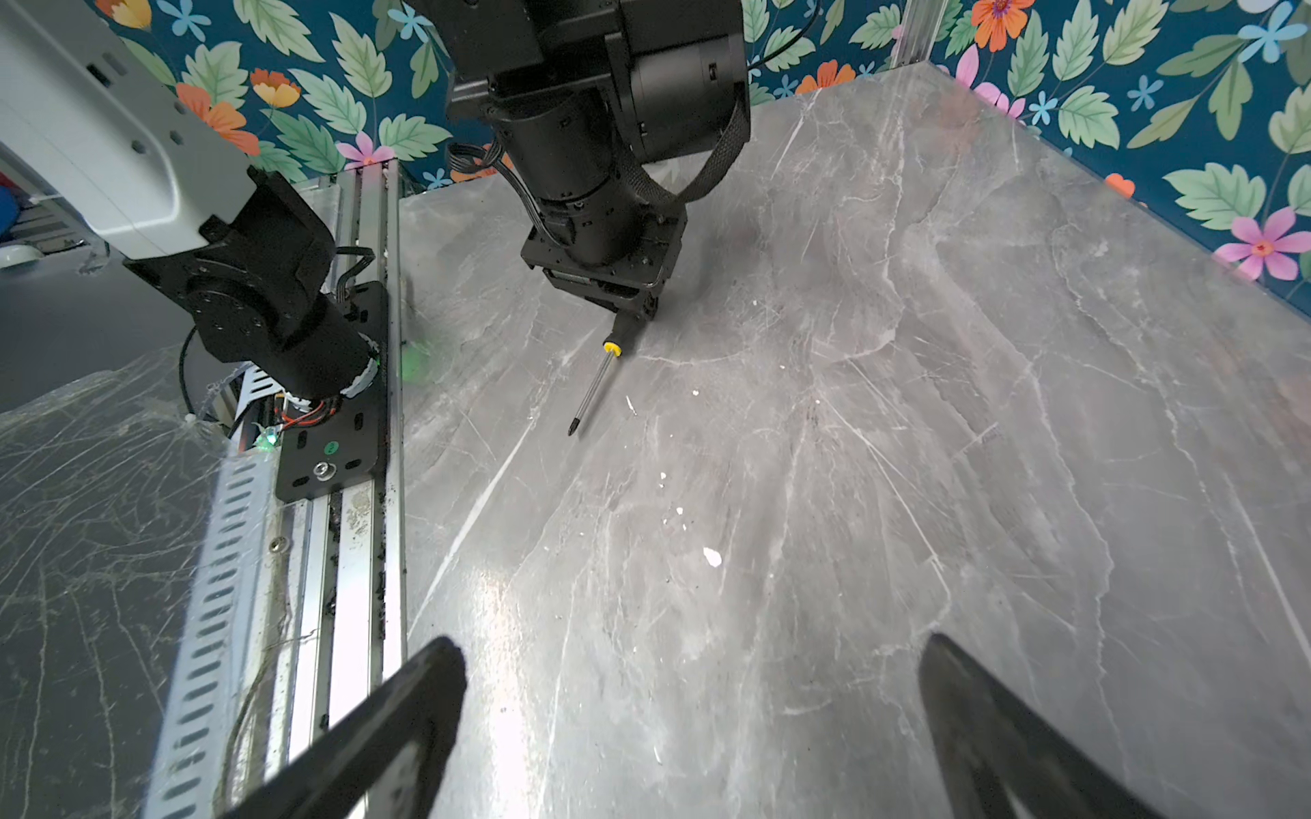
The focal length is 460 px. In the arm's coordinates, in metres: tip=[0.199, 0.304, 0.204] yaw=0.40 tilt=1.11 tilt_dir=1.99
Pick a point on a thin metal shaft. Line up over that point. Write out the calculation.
Thin metal shaft: at (580, 413)
Spot straight below the gripper: (695, 719)
Gap right in the picture ~ -0.083 m
Gap up in the picture ~ 0.182 m
Picture right, in the arm's axes = (cos(yaw), sin(yaw)) = (cos(0.40), sin(0.40)) = (0.921, 0.389)
Picture up, in the arm's axes = (-sin(yaw), cos(yaw)) = (-0.389, 0.921)
Move = gap right * picture right + gap up * picture up = -0.083 * (0.921, 0.389) + 0.182 * (-0.389, 0.921) = (-0.147, 0.135) m
Target = tip + move = (0.199, 0.304) + (-0.147, 0.135) = (0.052, 0.439) m
Distance to move = sqrt((-0.147)**2 + 0.135**2) = 0.200 m
Lined up before moving (within 0.02 m)? 0.200 >= 0.02, so no
